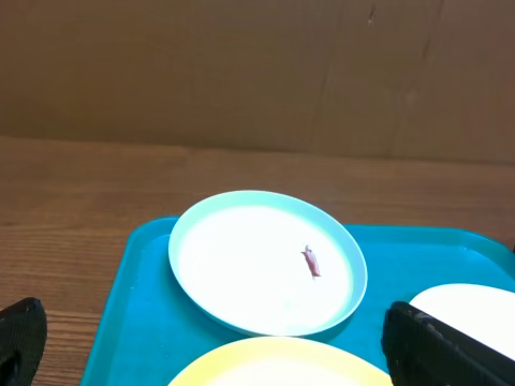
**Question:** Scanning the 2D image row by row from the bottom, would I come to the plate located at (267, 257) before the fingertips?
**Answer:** nope

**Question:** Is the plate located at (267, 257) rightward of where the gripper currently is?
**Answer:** yep

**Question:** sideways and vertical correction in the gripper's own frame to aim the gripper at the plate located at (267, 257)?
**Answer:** 5 cm right; 14 cm down

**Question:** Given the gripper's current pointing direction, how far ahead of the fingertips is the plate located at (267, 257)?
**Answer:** approximately 22 cm

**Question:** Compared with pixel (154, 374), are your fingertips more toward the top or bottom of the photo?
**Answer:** top

